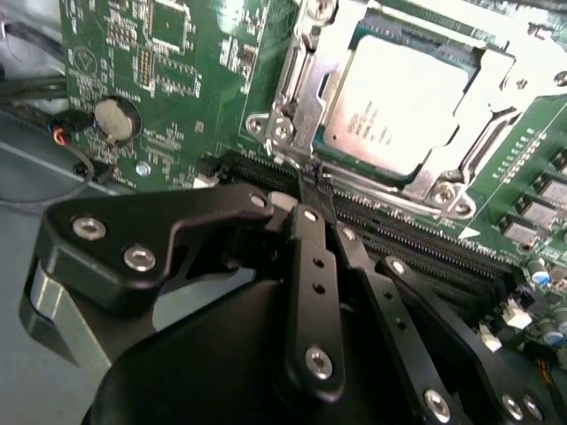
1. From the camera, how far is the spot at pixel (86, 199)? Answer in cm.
7.8
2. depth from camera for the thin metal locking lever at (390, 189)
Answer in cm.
14.4
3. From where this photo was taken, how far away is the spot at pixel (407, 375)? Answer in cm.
7.1
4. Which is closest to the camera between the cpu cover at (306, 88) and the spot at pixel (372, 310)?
spot at pixel (372, 310)
